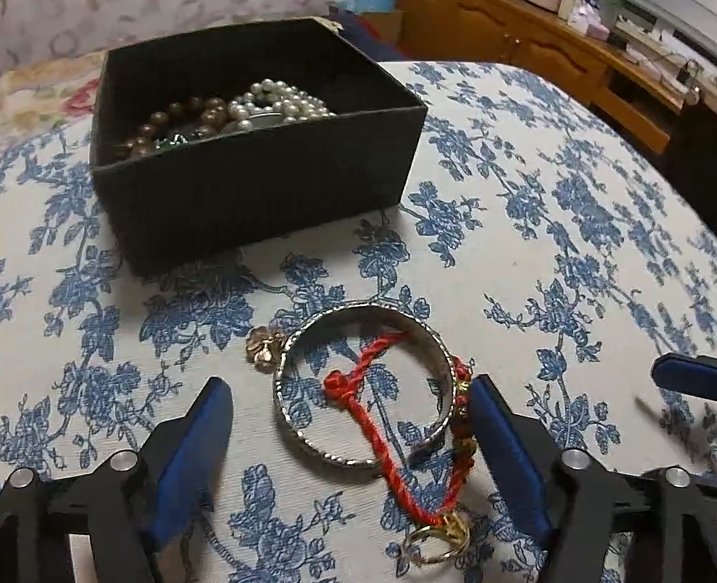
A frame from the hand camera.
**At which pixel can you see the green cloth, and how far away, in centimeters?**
I'd need a view that shows the green cloth, and this one doesn't.

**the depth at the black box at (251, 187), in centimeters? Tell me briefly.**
That's 13 cm.

